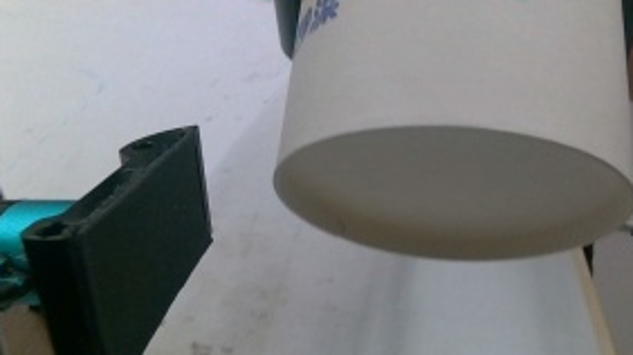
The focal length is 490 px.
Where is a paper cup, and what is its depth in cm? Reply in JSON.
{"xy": [454, 158], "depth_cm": 7.7}
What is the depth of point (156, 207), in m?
0.078
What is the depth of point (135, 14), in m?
0.442
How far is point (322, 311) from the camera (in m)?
0.209
